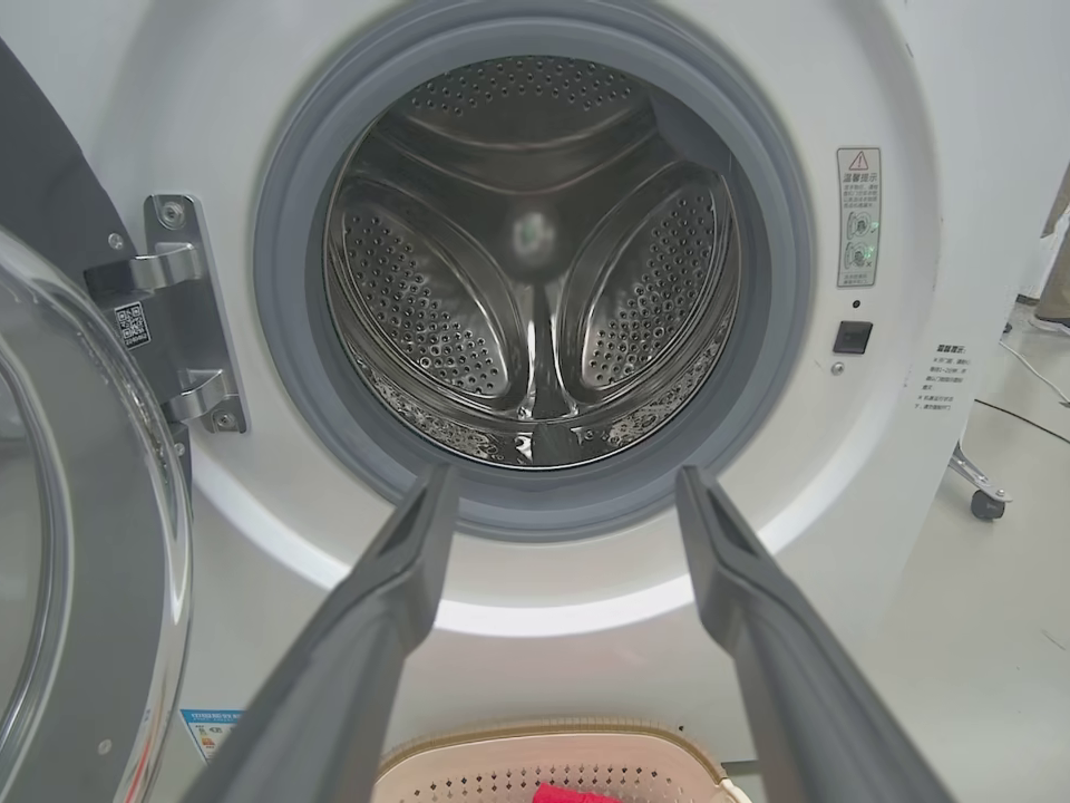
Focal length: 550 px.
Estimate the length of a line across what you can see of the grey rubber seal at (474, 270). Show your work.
True size ≈ 28.5 cm
Opposite edges: (254, 270), (813, 270)
Size in pixels = 813 - 254 = 559 px
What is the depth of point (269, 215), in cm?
25.4
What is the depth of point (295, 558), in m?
0.329
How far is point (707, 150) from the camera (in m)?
0.289
